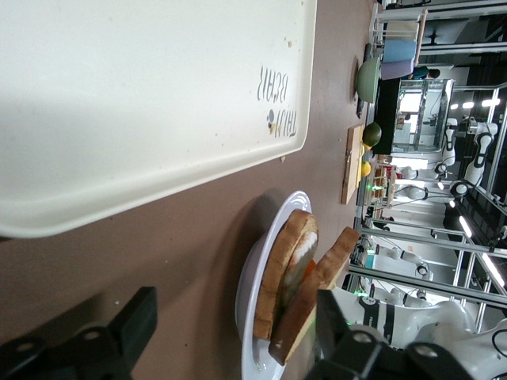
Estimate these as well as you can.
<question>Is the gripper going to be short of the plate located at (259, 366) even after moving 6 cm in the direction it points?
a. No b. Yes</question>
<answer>b.</answer>
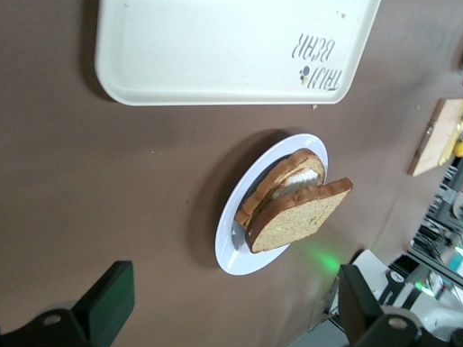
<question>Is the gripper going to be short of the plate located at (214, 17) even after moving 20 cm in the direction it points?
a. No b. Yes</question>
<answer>a.</answer>
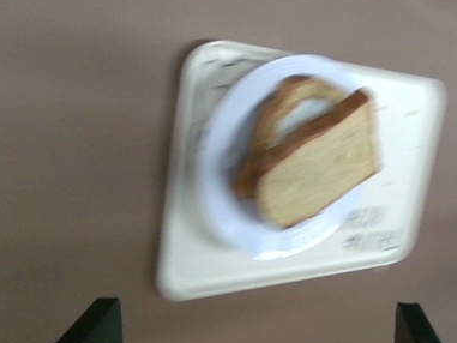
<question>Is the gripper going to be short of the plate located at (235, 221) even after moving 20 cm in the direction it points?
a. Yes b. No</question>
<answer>a.</answer>
